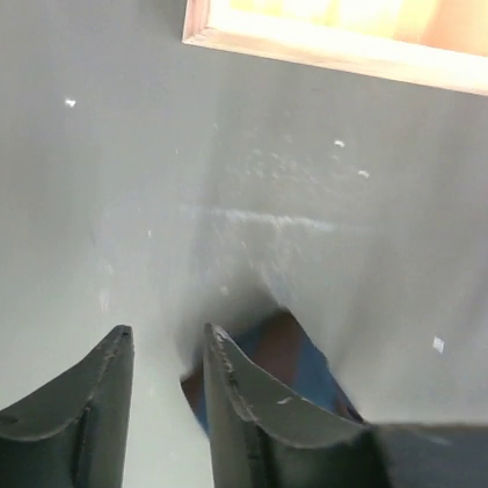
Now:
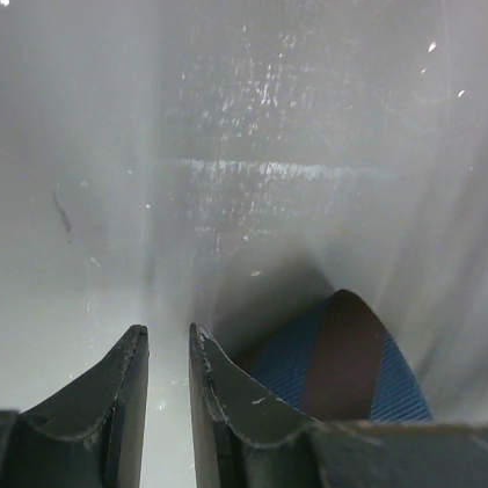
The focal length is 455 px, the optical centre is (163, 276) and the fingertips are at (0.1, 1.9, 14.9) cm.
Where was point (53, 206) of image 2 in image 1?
[87, 233]
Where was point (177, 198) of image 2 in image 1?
[192, 234]
